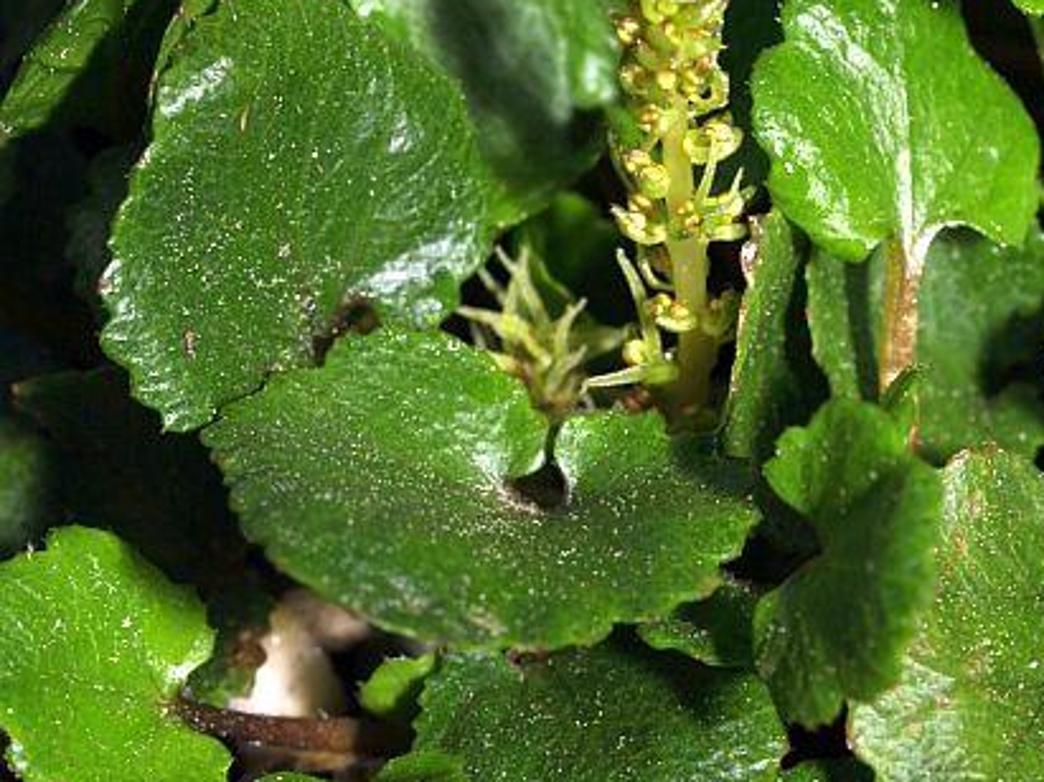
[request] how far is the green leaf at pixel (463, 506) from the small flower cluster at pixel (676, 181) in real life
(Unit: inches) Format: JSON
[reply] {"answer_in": 1}
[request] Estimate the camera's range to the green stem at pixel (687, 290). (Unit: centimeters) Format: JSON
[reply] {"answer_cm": 23}
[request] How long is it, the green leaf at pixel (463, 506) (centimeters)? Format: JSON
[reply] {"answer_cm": 3}
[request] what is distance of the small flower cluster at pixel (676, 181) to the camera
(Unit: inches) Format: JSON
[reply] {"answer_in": 9}
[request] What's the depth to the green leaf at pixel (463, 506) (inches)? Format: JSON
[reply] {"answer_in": 8}
